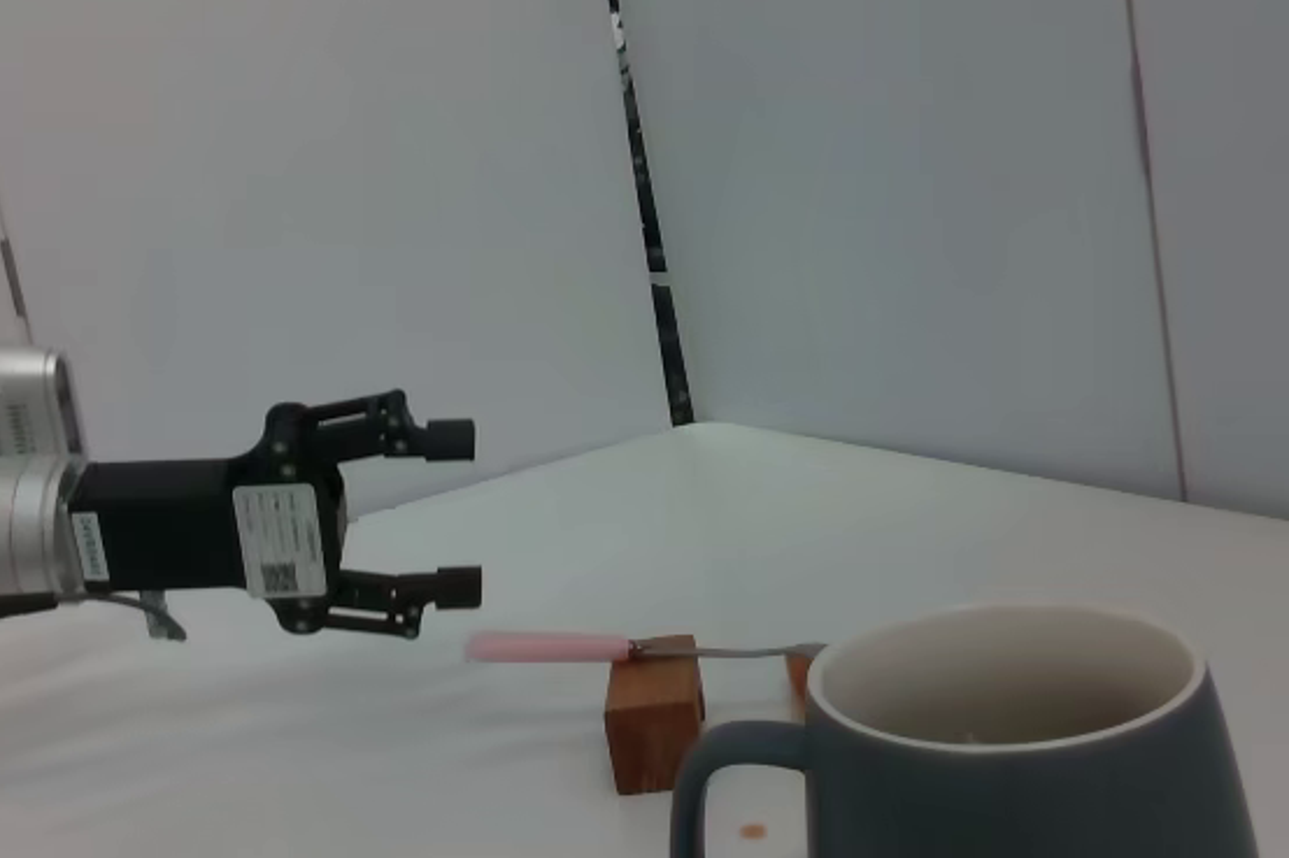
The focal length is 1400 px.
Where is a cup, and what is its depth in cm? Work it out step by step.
Position in the image: (1006, 761)
Opposite edges: (685, 762), (1234, 762)
Size in the image = 1234 − 685 = 549 px
True size ≈ 11.2 cm
Depth = focal length × true size / size in the image = 1400 × 11.2 / 549 = 28.6 cm
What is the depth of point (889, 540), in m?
0.675
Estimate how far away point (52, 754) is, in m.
0.581
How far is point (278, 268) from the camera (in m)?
0.860
